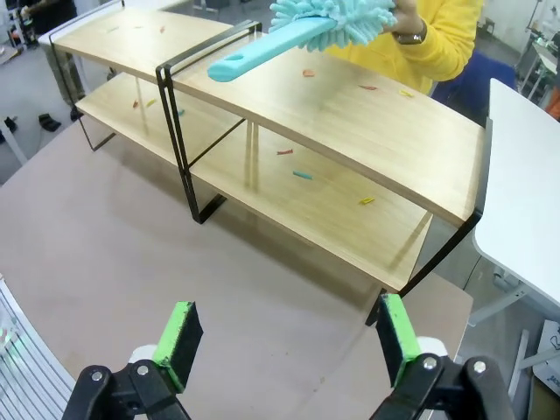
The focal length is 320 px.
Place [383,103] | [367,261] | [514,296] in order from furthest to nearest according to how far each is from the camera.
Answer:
[514,296], [367,261], [383,103]

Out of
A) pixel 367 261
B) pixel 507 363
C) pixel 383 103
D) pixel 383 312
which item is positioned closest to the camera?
pixel 383 312

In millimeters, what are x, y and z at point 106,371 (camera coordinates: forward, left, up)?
(82, 55, -49)

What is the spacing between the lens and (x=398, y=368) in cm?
9.4

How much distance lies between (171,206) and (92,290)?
0.253 meters

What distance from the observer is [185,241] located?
0.631 meters

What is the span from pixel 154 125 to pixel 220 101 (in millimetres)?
298

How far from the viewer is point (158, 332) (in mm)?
522

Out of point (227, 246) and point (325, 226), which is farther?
point (227, 246)

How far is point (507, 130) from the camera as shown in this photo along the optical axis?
988 millimetres

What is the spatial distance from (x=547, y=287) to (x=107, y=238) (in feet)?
3.632

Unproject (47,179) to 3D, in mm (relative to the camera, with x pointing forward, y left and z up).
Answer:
(698, 634, 98)

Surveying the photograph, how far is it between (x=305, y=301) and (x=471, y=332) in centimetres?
143.3

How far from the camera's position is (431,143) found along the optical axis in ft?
1.116

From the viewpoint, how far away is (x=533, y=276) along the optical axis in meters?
0.640

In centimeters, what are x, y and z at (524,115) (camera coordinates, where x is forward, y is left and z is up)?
(108.5, -111.1, 45.4)

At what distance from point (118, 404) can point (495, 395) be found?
0.115 metres

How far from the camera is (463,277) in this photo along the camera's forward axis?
158.8 centimetres

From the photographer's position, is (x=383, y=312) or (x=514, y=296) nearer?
(x=383, y=312)

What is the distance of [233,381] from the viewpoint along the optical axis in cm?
48.7

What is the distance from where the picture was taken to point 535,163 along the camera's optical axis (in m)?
0.897

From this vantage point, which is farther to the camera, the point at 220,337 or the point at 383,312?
the point at 220,337

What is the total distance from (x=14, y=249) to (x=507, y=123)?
5.563ft
